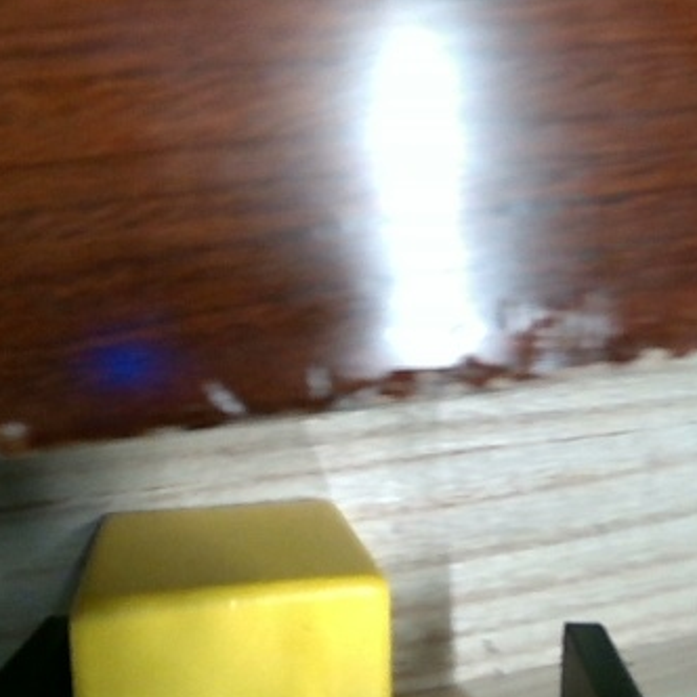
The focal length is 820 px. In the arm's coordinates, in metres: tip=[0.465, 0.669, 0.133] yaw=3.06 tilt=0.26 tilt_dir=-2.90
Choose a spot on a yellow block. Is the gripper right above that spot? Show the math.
Yellow block: pixel (229, 628)
Spot straight below the gripper: (333, 643)
Error right in the picture ~ -0.024 m
Error up in the picture ~ 0.020 m
Picture right, in the arm's axes = (cos(yaw), sin(yaw)) = (cos(3.06), sin(3.06)) = (-0.997, 0.082)
Picture up, in the arm's axes = (-sin(yaw), cos(yaw)) = (-0.082, -0.997)
Move = error right * picture right + error up * picture up = -0.024 * (-0.997, 0.082) + 0.020 * (-0.082, -0.997) = (0.022, -0.022) m
Goal = tip + move = (0.465, 0.669) + (0.022, -0.022) = (0.487, 0.647) m
Distance to move = sqrt(0.022**2 + (-0.022)**2) = 0.031 m
Lined up (within 0.02 m)? 0.031 >= 0.02, so no
